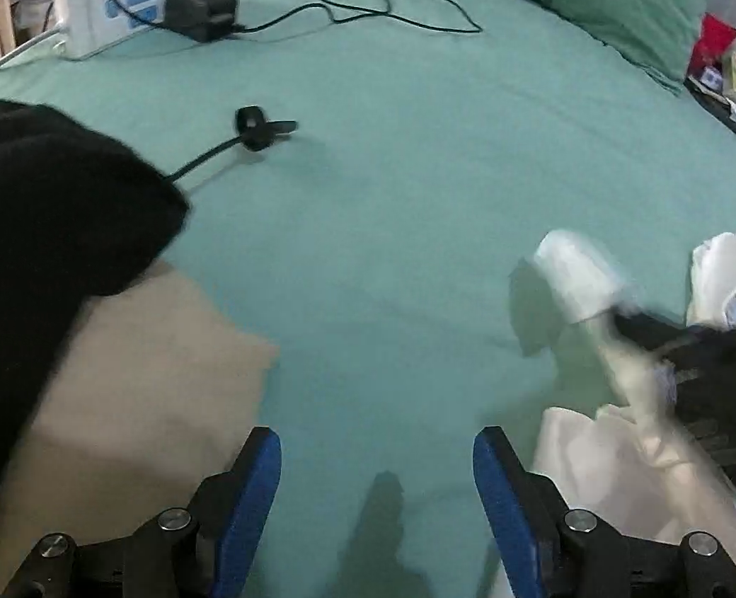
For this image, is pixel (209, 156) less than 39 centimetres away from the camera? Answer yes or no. Yes.
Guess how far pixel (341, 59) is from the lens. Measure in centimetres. I'd estimate 33.3 centimetres.
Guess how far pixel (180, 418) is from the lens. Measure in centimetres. That's 11.0 centimetres.
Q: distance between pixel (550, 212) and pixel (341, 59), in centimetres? Close to 21.4 centimetres.
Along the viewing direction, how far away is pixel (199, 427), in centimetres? Close to 11.5 centimetres.
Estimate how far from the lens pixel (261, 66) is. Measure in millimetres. I'd say 300 millimetres.
